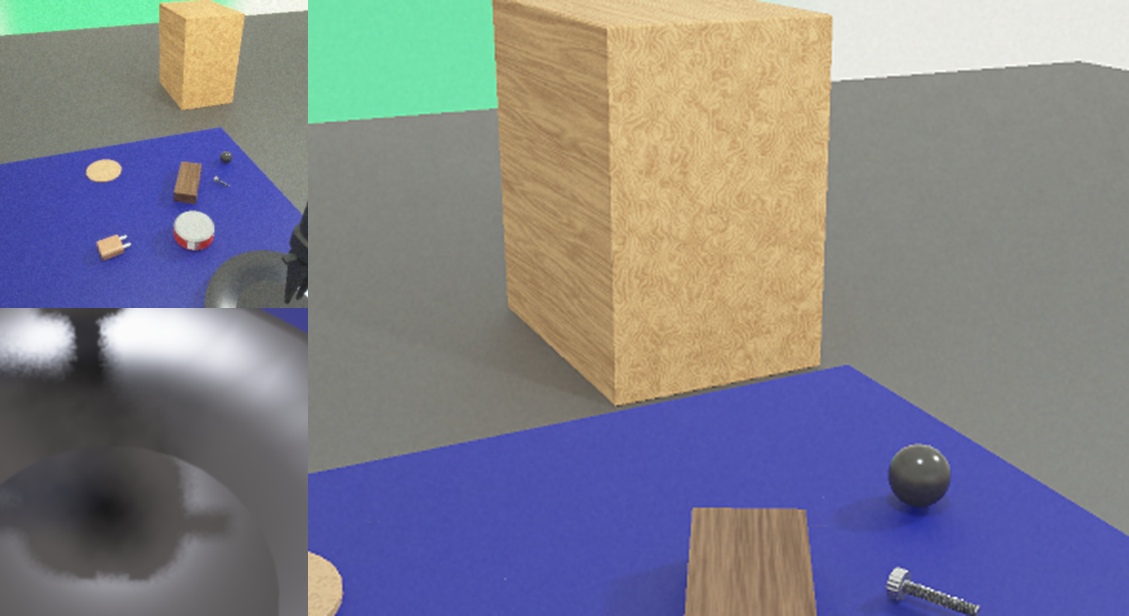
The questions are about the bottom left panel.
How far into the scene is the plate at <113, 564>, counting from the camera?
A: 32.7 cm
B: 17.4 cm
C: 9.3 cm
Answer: B: 17.4 cm
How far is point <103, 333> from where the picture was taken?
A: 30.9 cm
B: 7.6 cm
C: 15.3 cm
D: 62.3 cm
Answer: C: 15.3 cm
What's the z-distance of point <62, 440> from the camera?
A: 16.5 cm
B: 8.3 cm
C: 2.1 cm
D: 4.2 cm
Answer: A: 16.5 cm
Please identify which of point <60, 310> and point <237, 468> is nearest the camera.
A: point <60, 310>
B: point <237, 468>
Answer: A: point <60, 310>
